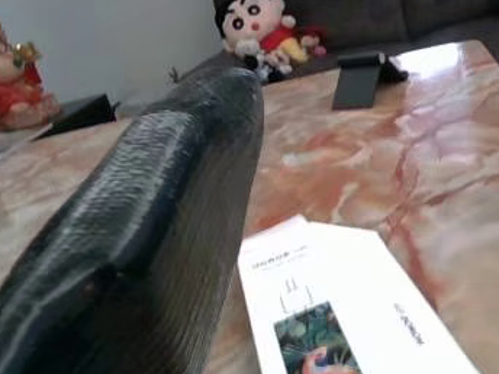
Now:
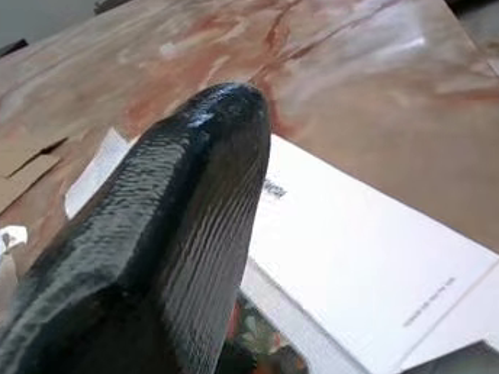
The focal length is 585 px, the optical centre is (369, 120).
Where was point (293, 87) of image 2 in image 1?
[435, 239]
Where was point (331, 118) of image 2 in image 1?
[483, 283]
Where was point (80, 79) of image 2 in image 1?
hidden
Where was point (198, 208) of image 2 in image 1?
on the gripper
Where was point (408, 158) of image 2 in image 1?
out of view
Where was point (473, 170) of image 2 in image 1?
out of view
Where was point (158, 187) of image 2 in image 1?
on the gripper
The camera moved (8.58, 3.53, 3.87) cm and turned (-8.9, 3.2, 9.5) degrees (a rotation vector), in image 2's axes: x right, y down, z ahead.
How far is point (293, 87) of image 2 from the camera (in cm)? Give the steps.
Same point in image 1: (435, 239)
Lens distortion: small
Without the rotation = (435, 239) rotated by (8.9, -3.2, -9.5) degrees = (412, 137)
Disparity in x = 412 - 293 = 119 px
Pixels from centre = 412 - 369 = 43 px
Depth = (focal length × move right - pixels from centre × move ahead) / disparity = (585 × 8.58 - 43 × 3.87) / 119 = (5019.3 - 166.41) / 119 = 4852.89 / 119 = 40.8 cm
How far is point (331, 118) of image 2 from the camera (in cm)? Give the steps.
Same point in image 1: (483, 283)
Lens distortion: small
Without the rotation = (483, 283) rotated by (8.9, -3.2, -9.5) degrees = (464, 170)
Disparity in x = 464 - 331 = 133 px
Pixels from centre = 464 - 369 = 95 px
Depth = (focal length × move right - pixels from centre × move ahead) / disparity = (585 × 8.58 - 95 × 3.87) / 133 = (5019.3 - 367.65) / 133 = 4651.65 / 133 = 35.0 cm
